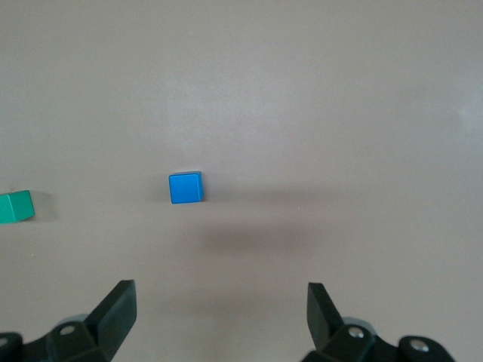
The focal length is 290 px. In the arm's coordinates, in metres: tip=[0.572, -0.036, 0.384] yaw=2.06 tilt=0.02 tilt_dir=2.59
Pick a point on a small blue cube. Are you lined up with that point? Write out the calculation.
Small blue cube: pixel (185, 184)
Going straight down, the gripper lands at: (232, 192)
Gap right in the image ≈ -0.078 m
Gap up in the image ≈ 0.021 m
Image right, in the arm's axes = (cos(yaw), sin(yaw)) = (cos(2.06), sin(2.06)) = (-0.470, 0.883)
Image up, in the arm's axes = (-sin(yaw), cos(yaw)) = (-0.883, -0.470)
Move = gap right * image right + gap up * image up = -0.078 * (-0.470, 0.883) + 0.021 * (-0.883, -0.470) = (0.018, -0.079) m
Goal = tip + move = (0.572, -0.036) + (0.018, -0.079) = (0.590, -0.115) m
Distance to move = sqrt(0.018^2 + (-0.079)^2) = 0.081 m
Lined up (within 0.02 m)? 0.081 >= 0.02, so no
